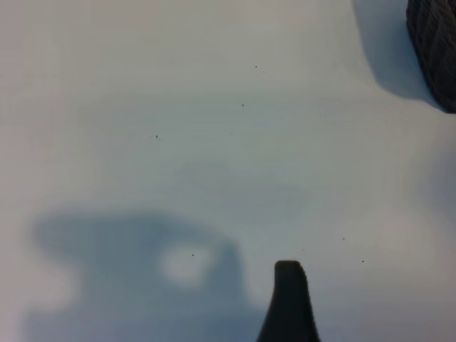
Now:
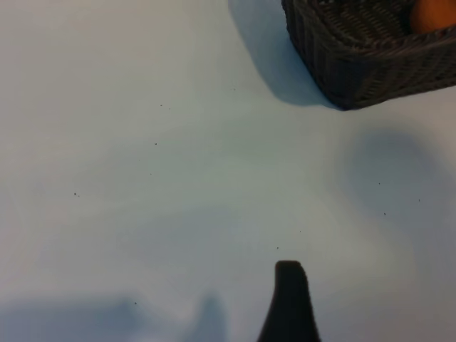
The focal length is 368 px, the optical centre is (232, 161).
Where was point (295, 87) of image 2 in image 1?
[399, 77]
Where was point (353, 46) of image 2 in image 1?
out of view
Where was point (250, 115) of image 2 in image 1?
[344, 98]
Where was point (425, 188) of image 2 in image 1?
out of view
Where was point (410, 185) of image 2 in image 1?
out of view
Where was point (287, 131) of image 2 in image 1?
[380, 123]
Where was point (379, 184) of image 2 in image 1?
out of view
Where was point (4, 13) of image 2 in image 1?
out of view
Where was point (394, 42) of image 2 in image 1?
out of view
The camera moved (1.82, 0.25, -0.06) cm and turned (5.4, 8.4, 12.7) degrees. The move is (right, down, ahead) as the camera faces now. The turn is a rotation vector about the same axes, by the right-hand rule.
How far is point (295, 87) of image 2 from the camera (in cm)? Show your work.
In image 1: (399, 77)
Lens distortion: small
Without the rotation = (399, 77) rotated by (-5.4, -8.4, -12.7) degrees = (318, 89)
Disparity in x = 318 - 295 = 23 px
Pixels from centre = 318 - 232 = 86 px
Depth = (focal length × move right - pixels from centre × move ahead) / disparity = (368 × 1.82 - 86 × (-0.06)) / 23 = (669.76 - (-5.16)) / 23 = 674.92 / 23 = 29.3 cm
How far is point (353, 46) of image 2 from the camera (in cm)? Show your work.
In image 1: out of view, so can't triangulate
Depth by eye ≈ 23.4 cm
